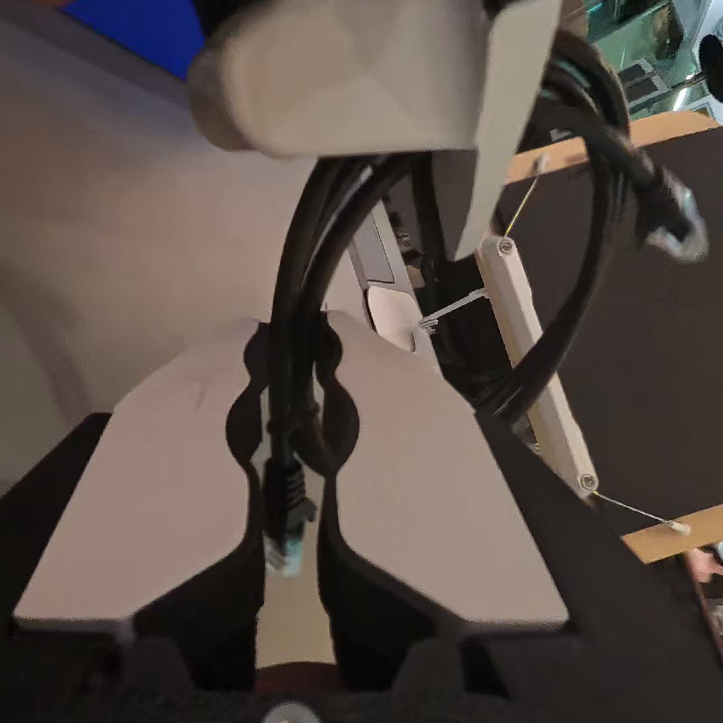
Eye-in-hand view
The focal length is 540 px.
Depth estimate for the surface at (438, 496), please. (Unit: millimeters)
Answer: 81
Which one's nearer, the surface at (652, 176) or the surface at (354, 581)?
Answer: surface at (354, 581)
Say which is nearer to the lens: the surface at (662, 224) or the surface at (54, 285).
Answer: surface at (662, 224)
